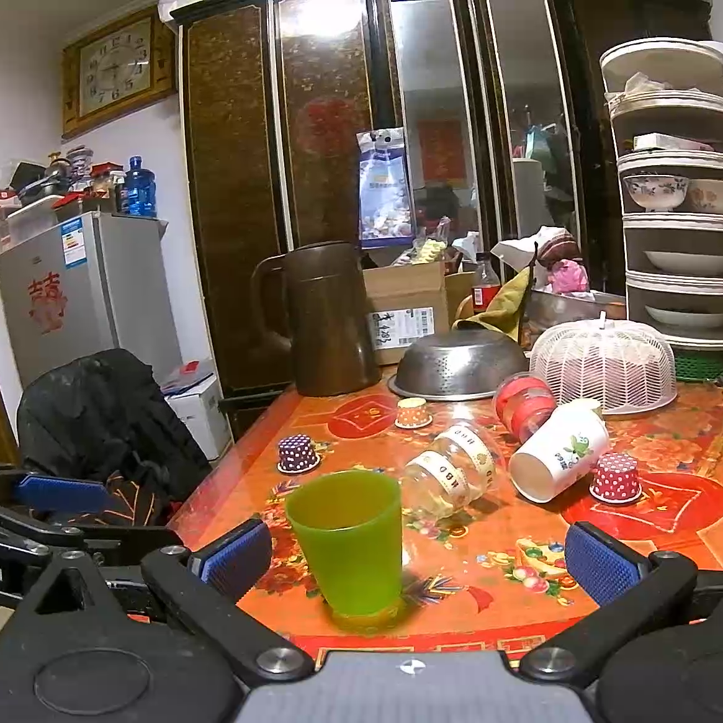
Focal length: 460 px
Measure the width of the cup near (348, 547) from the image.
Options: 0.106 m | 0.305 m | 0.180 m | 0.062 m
0.062 m
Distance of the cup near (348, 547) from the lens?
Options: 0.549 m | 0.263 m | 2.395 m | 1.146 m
0.263 m
